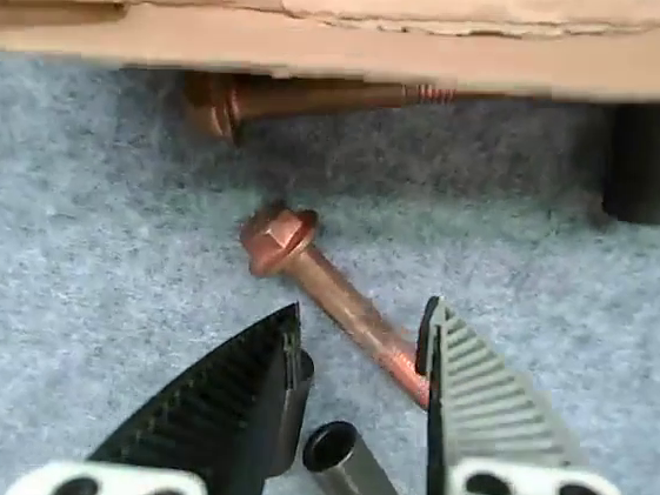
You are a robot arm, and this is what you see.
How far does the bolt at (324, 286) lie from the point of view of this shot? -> 12.8 cm
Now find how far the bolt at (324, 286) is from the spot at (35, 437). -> 10.1 cm
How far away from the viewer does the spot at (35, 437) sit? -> 15.6 cm
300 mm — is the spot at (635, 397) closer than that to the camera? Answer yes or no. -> Yes
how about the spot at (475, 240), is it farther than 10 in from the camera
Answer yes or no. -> No
